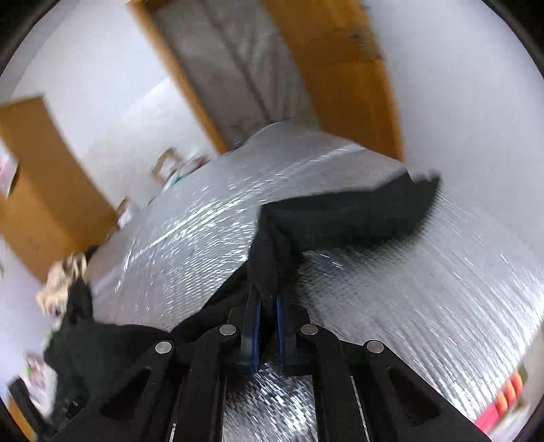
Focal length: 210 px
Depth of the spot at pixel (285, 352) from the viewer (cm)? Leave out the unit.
7.1
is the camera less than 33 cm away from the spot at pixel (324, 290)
yes
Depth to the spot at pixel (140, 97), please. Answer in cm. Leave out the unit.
94.6
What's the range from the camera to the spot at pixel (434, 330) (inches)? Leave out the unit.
3.4
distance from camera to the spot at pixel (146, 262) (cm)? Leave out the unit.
30.2
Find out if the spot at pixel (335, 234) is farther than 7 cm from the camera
yes
